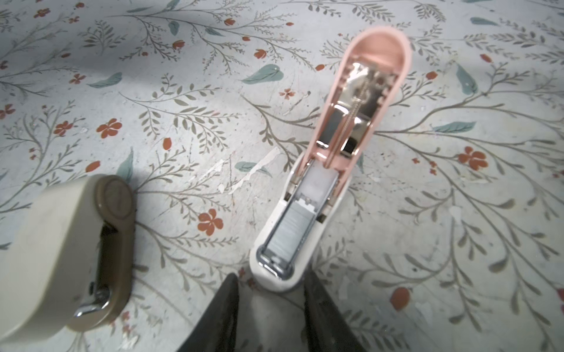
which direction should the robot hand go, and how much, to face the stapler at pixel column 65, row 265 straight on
3.0 in to the left, 1.0 in up.
